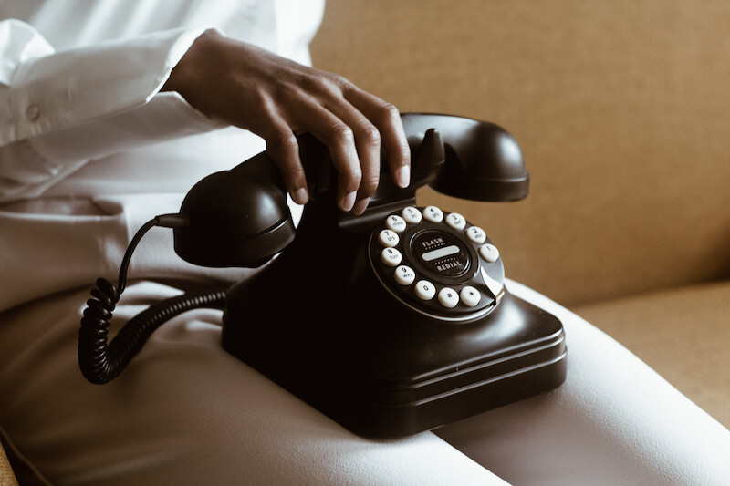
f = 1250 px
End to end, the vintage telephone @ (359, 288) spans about 26.5 cm.
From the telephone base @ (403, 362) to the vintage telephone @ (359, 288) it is 5.6 cm.
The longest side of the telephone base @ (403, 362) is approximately 19.1 cm.
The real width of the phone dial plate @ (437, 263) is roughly 8.4 cm.
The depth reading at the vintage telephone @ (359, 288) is 71.7 cm.
